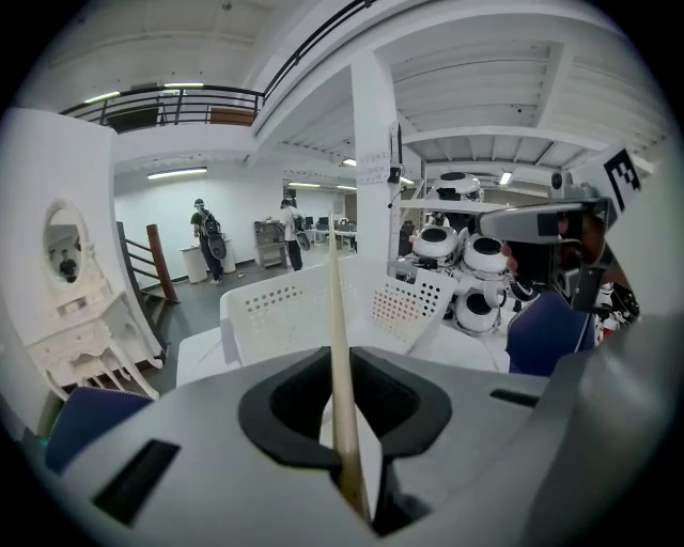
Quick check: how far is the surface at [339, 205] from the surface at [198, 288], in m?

4.97m

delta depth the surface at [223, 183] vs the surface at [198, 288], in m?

0.46m

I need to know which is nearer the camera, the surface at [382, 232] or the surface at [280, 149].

The surface at [382, 232]

